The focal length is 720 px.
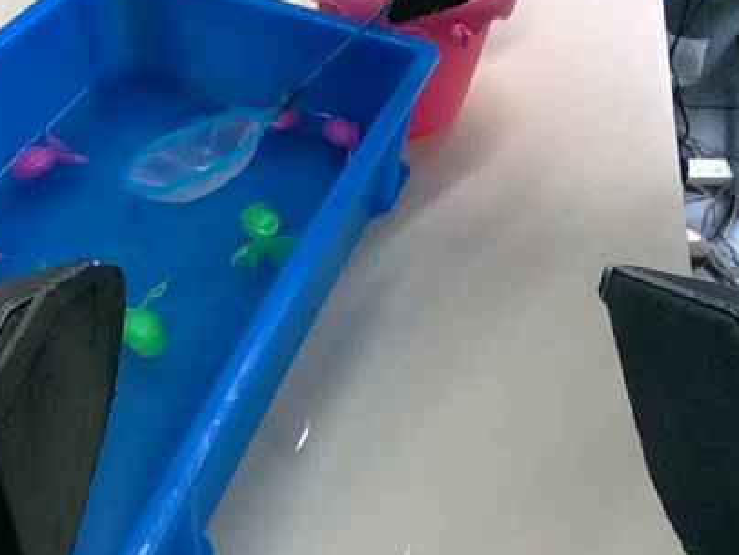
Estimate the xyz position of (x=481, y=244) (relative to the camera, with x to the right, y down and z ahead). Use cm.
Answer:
(5.8, -1.7, 38.2)

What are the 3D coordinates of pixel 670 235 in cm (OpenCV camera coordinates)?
(16.3, -2.2, 40.4)

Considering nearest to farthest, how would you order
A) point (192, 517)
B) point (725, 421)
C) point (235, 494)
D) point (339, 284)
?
point (725, 421) < point (192, 517) < point (235, 494) < point (339, 284)

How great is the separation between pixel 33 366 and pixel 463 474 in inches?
9.90

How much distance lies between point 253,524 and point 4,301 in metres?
0.220

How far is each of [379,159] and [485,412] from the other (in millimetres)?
118

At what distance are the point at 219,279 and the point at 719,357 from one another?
0.912ft

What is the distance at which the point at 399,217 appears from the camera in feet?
1.267

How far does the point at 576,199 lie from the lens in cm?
41.6

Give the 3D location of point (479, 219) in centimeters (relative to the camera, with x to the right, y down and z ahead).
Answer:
(5.8, -3.1, 39.4)

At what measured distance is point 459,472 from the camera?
0.293 metres

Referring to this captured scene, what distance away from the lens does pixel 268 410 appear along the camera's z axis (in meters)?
0.301

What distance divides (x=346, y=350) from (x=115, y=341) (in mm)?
236

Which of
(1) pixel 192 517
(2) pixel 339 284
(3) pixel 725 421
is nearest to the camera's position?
(3) pixel 725 421

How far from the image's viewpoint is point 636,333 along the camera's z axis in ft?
0.310

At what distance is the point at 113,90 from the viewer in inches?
15.56

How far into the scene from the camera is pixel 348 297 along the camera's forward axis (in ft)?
1.131

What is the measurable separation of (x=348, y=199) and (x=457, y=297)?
0.098 metres

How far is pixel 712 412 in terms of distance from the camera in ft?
0.252

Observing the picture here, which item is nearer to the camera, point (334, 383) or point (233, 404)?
point (233, 404)

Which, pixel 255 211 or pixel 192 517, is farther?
pixel 255 211

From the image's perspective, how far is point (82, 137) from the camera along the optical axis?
0.373 metres

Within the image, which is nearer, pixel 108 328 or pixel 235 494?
pixel 108 328
